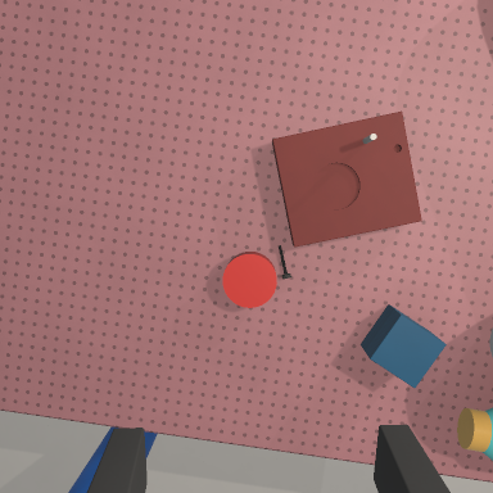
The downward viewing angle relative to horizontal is 85°.
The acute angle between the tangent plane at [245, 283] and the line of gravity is 90°.
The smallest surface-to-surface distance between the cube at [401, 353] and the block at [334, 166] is 6 centimetres.
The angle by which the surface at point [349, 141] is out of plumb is 90°.
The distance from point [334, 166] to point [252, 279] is 10 centimetres.
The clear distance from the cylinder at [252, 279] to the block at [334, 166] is 2 centimetres.
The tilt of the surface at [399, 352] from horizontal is 0°.
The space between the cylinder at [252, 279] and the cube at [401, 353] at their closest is 8 centimetres.
